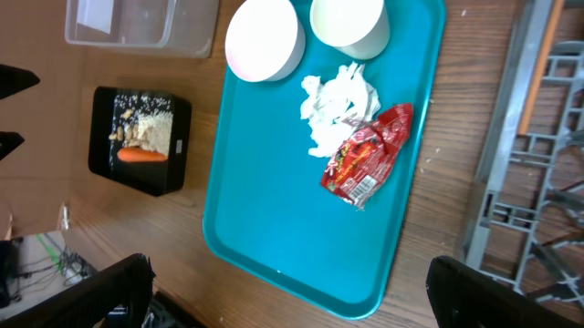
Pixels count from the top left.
**Question:** If the gripper must move away from the red wrapper at (359,167), should it shift left or right in this view?
**Answer:** Left

**Question:** If the photo were flipped upside down, which of the white tissue at (327,108) or the red wrapper at (359,167) would end up nearer the bottom edge?
**Answer:** The white tissue

